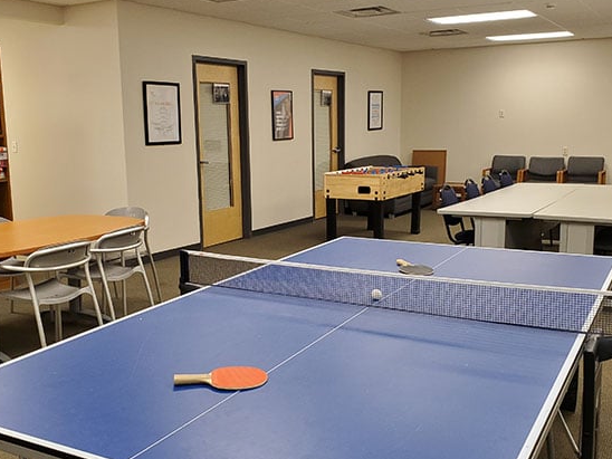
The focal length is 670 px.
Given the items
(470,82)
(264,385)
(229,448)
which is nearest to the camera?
(229,448)

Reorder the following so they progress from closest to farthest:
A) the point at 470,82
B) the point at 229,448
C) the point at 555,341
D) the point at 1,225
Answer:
the point at 229,448, the point at 555,341, the point at 1,225, the point at 470,82

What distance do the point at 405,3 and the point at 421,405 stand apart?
6.23m

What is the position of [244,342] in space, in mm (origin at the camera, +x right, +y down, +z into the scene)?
(-201, 364, 2153)

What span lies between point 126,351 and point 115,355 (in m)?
0.05

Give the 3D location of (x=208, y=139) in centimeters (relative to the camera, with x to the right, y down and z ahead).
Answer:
(-116, -108, 794)

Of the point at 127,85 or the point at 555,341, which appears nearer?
the point at 555,341

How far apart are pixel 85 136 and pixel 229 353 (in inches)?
217

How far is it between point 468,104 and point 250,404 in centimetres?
1093

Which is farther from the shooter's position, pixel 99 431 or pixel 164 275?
pixel 164 275

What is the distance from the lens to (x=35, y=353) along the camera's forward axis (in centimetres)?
210

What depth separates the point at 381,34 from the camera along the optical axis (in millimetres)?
9595

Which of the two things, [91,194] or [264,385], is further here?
[91,194]

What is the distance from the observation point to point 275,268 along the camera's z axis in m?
3.11

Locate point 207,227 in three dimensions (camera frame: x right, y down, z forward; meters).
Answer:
(-1.19, -0.03, 8.01)

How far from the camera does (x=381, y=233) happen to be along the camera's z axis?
26.4 ft

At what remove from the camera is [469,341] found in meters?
2.18

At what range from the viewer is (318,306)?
260 centimetres

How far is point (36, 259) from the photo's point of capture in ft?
12.7

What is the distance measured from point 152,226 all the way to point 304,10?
9.45 feet

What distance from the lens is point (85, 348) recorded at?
2.12m

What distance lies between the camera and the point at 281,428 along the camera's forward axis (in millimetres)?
1552

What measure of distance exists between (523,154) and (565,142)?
2.29 feet
